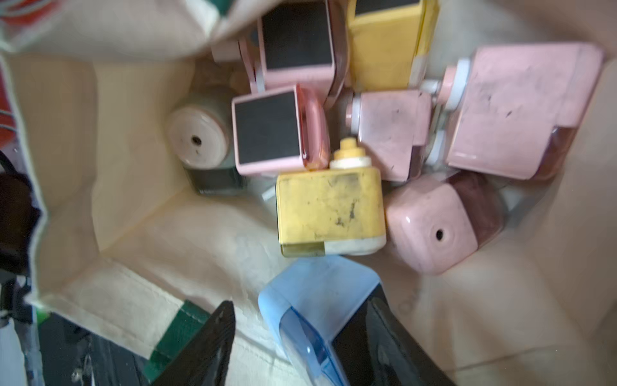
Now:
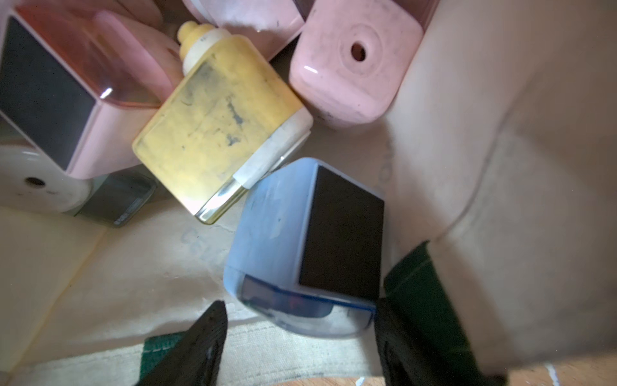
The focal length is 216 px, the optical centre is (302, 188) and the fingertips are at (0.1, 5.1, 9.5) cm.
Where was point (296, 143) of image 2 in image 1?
[370, 251]
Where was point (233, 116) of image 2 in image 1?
[350, 211]
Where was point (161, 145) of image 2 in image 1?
[296, 191]
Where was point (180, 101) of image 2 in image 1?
[327, 179]
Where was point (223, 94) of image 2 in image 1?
[353, 196]
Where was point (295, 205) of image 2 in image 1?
[352, 294]
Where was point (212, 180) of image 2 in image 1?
[309, 233]
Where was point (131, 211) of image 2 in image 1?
[219, 193]
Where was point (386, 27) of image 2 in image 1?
[460, 234]
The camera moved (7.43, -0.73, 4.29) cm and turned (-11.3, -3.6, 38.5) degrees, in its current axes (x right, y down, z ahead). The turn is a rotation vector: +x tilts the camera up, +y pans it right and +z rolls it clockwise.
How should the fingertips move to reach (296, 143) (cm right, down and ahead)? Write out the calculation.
In image 1: (370, 251)
Lens distortion: small
With the camera's turn undone = (370, 251) rotated by (11.3, 3.6, -38.5) degrees = (394, 151)
Shift in x = 394 - 296 = 98 px
Pixels from centre = 394 - 302 = 92 px
Depth = (focal length * move right - pixels from centre * move ahead) / shift = (216 * 7.43 - 92 * 4.29) / 98 = (1604.88 - 394.68) / 98 = 1210.2 / 98 = 12.3 cm
Right of the camera = (x - centre x) * depth / focal length = (296 - 302) * 12.3 / 216 = -0.3 cm
Down from the camera = (y - centre y) * depth / focal length = (143 - 188) * 12.3 / 216 = -2.6 cm
From the fingertips = (right, down, depth) - fingertips = (-0.3, -2.6, 12.3) - (0.1, 5.1, 9.5) = (-0.4, -7.7, 2.8) cm
Is that point where the fingertips would close? no
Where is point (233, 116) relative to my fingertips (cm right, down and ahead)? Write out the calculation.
In image 1: (350, 211)
Lens distortion: small
With the camera's turn undone = (350, 211) rotated by (11.3, 3.6, -38.5) degrees = (354, 131)
Shift in x = 354 - 233 = 121 px
Pixels from centre = 354 - 302 = 52 px
Depth = (focal length * move right - pixels from centre * move ahead) / shift = (216 * 7.43 - 52 * 4.29) / 121 = (1604.88 - 223.08) / 121 = 1381.8 / 121 = 11.4 cm
Right of the camera ≈ -3.6 cm
Down from the camera ≈ -3.6 cm
From the fingertips = (right, down, depth) - fingertips = (-3.6, -3.6, 11.4) - (0.1, 5.1, 9.5) = (-3.7, -8.7, 1.9) cm
Is that point where the fingertips would close? no
